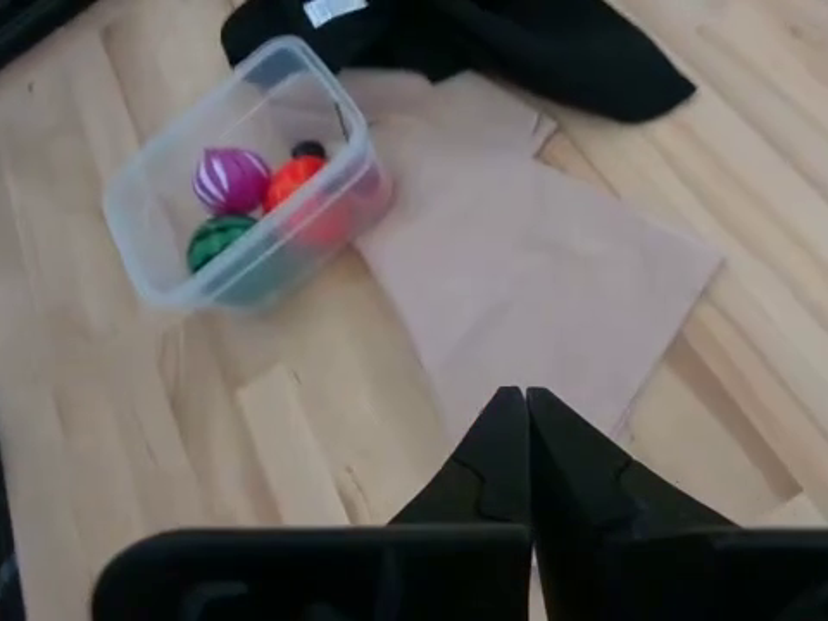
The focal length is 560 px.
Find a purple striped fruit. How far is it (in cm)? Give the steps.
Location: (232, 171)
Endpoints: (194, 181), (268, 181)
Size in pixels = 268 − 194 = 74 px
Real size ≈ 4.7 cm
Depth = focal length × real size / size in pixels = 560 × 4.7 / 74 = 35.6 cm
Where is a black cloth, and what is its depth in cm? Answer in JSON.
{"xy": [558, 45], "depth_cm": 38.5}
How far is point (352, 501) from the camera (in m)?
0.349
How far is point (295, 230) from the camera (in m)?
0.350
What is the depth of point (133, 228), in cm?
36.7
